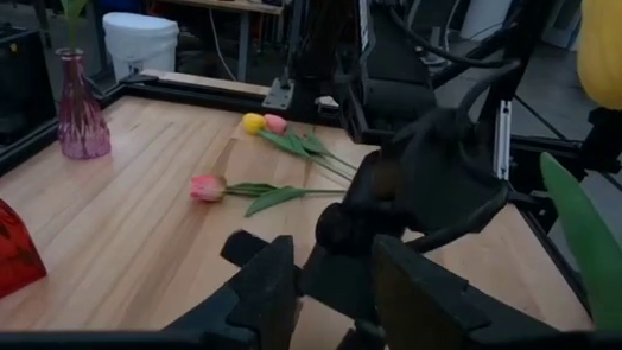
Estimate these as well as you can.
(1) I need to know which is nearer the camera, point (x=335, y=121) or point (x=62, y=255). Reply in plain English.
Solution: Point (x=62, y=255) is closer.
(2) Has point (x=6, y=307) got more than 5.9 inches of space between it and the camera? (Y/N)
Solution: Y
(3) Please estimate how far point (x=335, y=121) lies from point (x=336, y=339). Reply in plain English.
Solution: 19.3 inches or so.
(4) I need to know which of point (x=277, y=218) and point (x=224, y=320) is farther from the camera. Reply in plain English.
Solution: Point (x=277, y=218) sits farther back.
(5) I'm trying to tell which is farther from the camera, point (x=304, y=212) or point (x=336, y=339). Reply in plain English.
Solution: It would be point (x=304, y=212).
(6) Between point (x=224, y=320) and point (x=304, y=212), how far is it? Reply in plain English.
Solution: They're about 17.8 inches apart.
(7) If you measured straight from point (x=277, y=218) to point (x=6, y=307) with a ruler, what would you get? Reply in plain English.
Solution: Roughly 11.3 inches.
